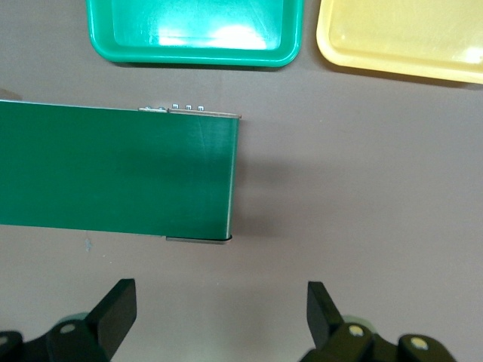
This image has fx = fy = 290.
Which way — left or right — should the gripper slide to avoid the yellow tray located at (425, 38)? left
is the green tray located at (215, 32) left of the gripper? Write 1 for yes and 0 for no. 1
